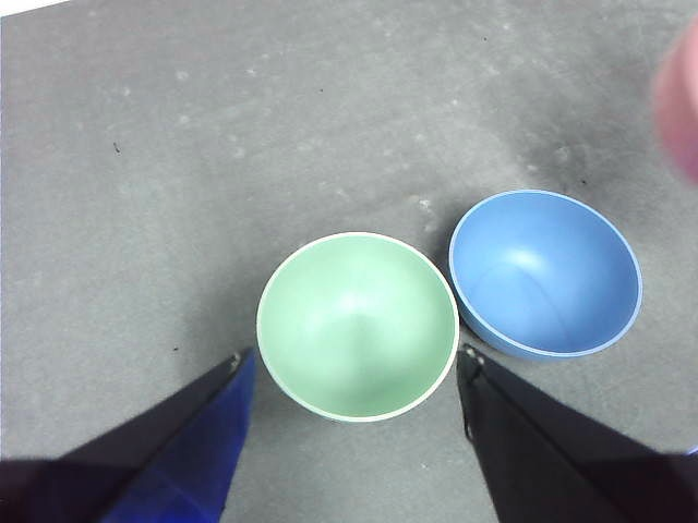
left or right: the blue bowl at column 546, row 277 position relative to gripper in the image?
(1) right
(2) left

1

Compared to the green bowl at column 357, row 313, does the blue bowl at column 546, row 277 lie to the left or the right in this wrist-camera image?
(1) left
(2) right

2

